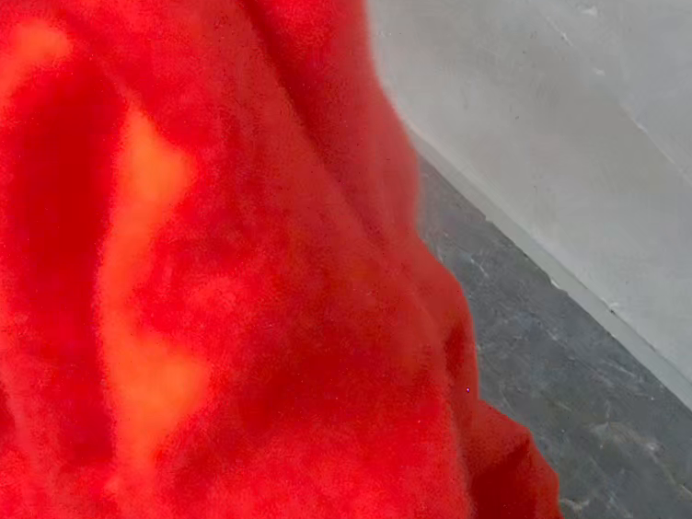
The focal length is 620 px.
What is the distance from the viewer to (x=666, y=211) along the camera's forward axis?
16.18 inches

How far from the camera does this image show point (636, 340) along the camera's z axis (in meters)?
0.43

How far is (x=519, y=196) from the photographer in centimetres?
49.3

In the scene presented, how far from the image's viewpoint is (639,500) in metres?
0.36

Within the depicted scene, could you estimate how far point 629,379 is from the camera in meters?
0.41

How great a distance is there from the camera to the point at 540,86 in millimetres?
450

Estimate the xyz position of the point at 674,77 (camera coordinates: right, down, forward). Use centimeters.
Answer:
(18.5, -10.0, 38.3)

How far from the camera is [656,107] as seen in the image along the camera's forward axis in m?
0.40

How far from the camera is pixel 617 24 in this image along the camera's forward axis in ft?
1.30

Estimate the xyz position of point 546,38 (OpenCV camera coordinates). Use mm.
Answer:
(131, -142, 436)

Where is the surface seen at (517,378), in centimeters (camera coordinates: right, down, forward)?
(9.6, 6.5, 38.9)

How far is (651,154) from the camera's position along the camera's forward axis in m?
0.41
